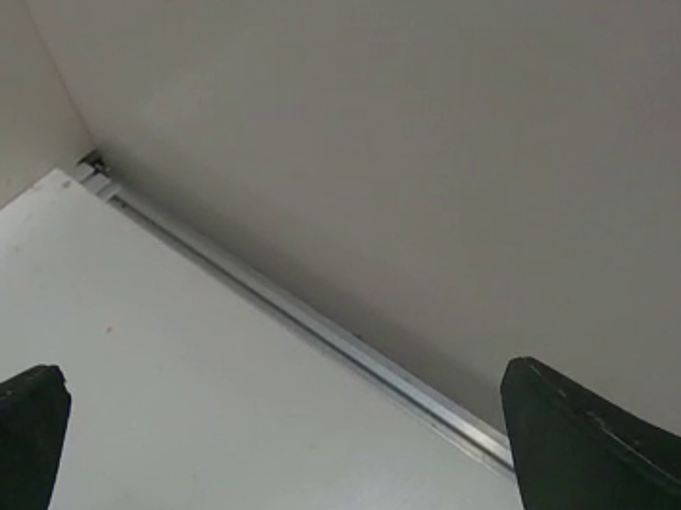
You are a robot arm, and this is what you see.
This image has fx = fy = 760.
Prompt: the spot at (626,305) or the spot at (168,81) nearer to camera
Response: The spot at (626,305).

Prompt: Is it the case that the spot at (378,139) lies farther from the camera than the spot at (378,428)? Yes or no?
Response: No.

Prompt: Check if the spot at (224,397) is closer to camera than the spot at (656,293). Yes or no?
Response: No.

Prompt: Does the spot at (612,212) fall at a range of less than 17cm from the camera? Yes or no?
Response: No.

